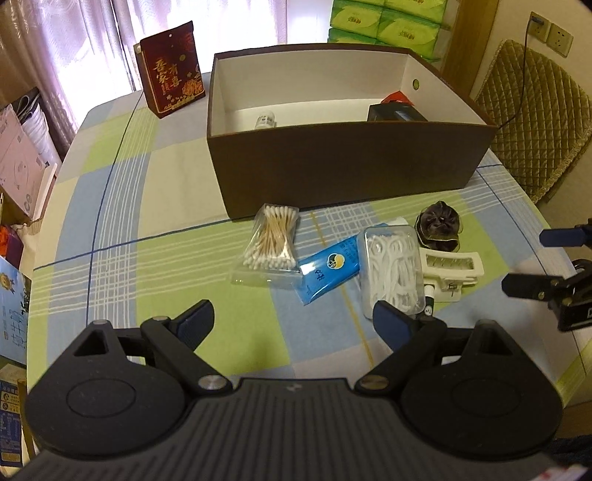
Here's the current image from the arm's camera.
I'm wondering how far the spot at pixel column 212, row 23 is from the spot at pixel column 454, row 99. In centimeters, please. About 126.0 centimeters.
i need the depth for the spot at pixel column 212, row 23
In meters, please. About 1.010 meters.
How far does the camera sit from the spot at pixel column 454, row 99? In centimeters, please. About 32.2 centimeters.
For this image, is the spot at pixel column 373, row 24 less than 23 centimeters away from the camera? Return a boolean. False
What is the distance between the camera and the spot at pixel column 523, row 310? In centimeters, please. About 24.5 centimeters.
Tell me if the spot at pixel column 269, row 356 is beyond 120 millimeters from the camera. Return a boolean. True
